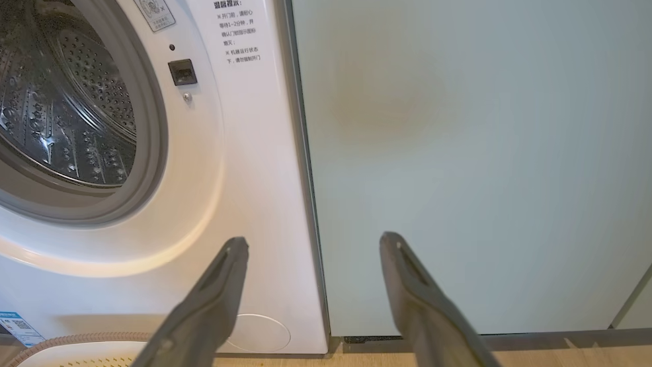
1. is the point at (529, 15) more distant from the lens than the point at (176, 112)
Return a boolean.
false
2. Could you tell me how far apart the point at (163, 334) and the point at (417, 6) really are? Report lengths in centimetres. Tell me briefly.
Around 27.6 centimetres.
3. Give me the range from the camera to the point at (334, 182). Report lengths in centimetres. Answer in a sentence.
The depth is 34.3 centimetres.
